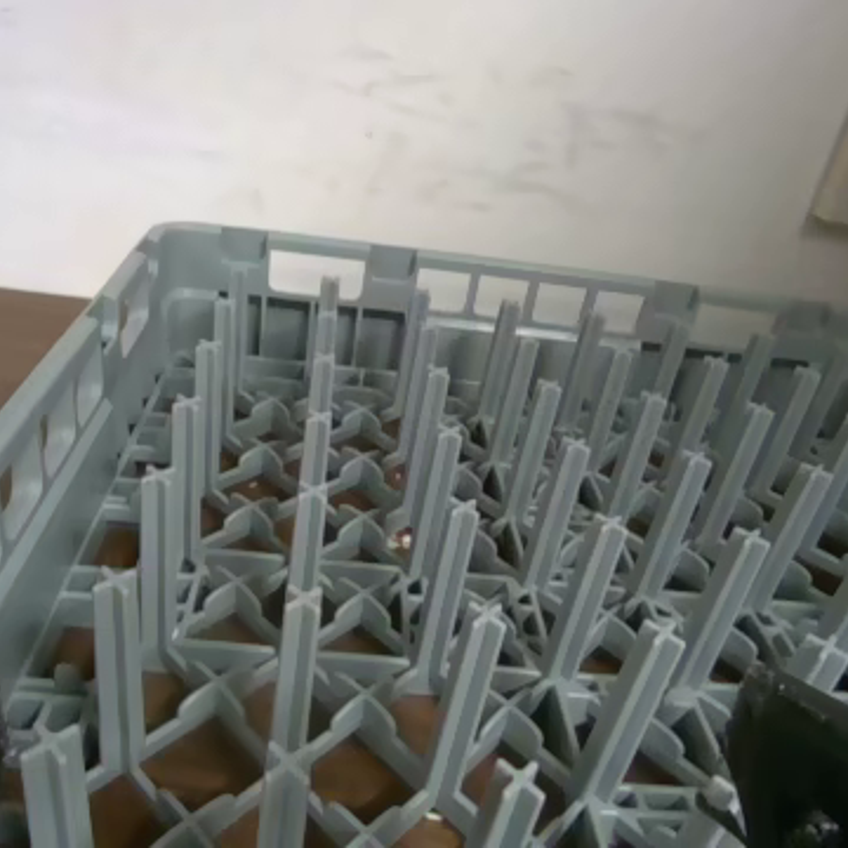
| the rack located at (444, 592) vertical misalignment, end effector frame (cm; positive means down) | 10.4 |
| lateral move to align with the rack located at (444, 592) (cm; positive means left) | -2.8 |
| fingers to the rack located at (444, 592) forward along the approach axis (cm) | 16.1 |
